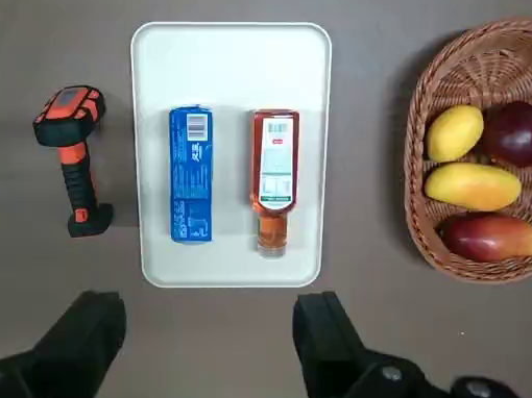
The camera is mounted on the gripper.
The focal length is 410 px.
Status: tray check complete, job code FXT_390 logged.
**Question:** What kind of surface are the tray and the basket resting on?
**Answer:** They are resting on a plain grey surface.

**Question:** Before I do anything, I need to know how wide the white tray at x=231, y=47 is. I need it in cm. Answer in JSON.
**Answer:** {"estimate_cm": 26.9}

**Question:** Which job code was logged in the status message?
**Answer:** FXT_390

**Question:** What length does the blue Oreo cookies at x=192, y=174 have, in cm? Answer in JSON.
**Answer:** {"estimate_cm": 17.5}

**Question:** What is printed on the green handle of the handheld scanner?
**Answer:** The handle is black and orange, not green

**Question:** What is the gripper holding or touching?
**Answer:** Nothing

